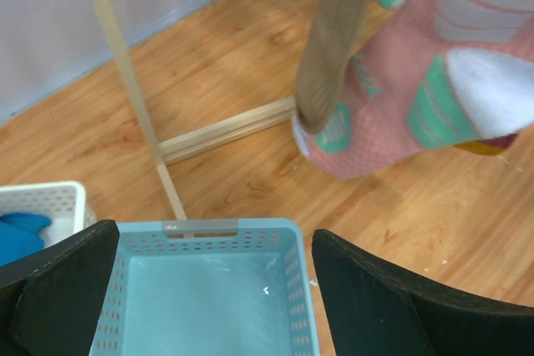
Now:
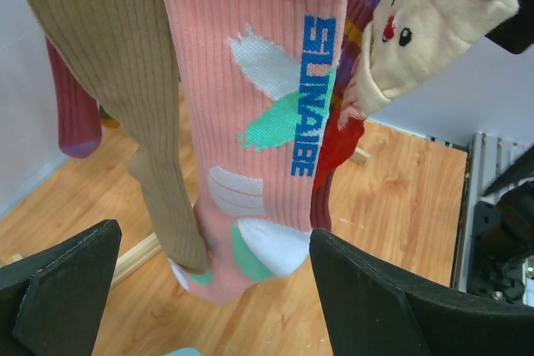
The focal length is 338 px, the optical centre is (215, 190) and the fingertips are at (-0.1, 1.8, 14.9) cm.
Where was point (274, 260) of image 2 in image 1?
[491, 111]
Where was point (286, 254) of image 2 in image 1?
[516, 105]
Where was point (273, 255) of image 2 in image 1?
[493, 103]
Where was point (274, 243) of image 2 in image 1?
[499, 88]
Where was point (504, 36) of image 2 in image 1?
out of view
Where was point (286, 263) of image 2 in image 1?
[509, 118]
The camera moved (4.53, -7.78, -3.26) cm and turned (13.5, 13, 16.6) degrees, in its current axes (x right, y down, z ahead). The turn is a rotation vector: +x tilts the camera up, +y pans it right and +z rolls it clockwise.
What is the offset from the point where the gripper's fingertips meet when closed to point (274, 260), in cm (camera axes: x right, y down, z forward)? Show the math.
In image 1: (491, 111)
Lens distortion: small
Without the rotation = (491, 111) rotated by (-13.5, -13, -16.6) degrees = (357, 144)
Shift in y = 144 - 260 = -116 px
Pixels from centre = 144 - 190 = -46 px
Depth = (focal length * move down - pixels from centre * move ahead) / shift = (338 * (-7.78) - (-46) * (-3.26)) / (-116) = (-2629.64 - 149.96) / (-116) = -2779.6 / (-116) = 24.0 cm
Right of the camera = (x - centre x) * depth / focal length = (274 - 215) * 24.0 / 338 = 4.2 cm
Down from the camera = (y - centre y) * depth / focal length = (260 - 190) * 24.0 / 338 = 5.0 cm
Offset = (right, down, depth) - fingertips = (4.2, 5.0, 24.0) - (-0.1, 1.8, 14.9) = (4.3, 3.2, 9.1) cm
Would the fingertips close on that exact spot? no
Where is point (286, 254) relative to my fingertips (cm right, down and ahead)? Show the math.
In image 1: (516, 105)
Lens distortion: small
Without the rotation = (516, 105) rotated by (-13.5, -13, -16.6) degrees = (372, 135)
Shift in y = 135 - 254 = -119 px
Pixels from centre = 135 - 190 = -55 px
Depth = (focal length * move down - pixels from centre * move ahead) / shift = (338 * (-7.78) - (-55) * (-3.26)) / (-119) = (-2629.64 - 179.3) / (-119) = -2808.94 / (-119) = 23.6 cm
Right of the camera = (x - centre x) * depth / focal length = (286 - 215) * 23.6 / 338 = 5.0 cm
Down from the camera = (y - centre y) * depth / focal length = (254 - 190) * 23.6 / 338 = 4.5 cm
Offset = (right, down, depth) - fingertips = (5.0, 4.5, 23.6) - (-0.1, 1.8, 14.9) = (5.1, 2.7, 8.7) cm
Would the fingertips close on that exact spot? no
